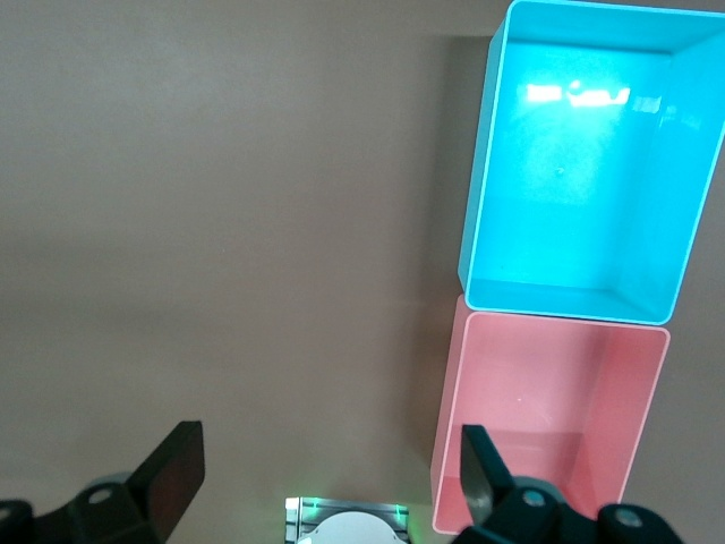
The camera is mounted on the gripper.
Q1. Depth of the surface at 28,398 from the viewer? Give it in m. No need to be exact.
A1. 0.66

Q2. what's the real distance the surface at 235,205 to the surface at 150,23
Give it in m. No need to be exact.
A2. 0.23

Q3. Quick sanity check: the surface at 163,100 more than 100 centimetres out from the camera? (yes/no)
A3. no

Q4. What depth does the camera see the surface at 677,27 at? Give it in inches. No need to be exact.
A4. 18

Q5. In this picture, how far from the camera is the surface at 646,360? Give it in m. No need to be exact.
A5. 0.54

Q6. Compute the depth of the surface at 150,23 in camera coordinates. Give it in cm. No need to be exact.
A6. 52

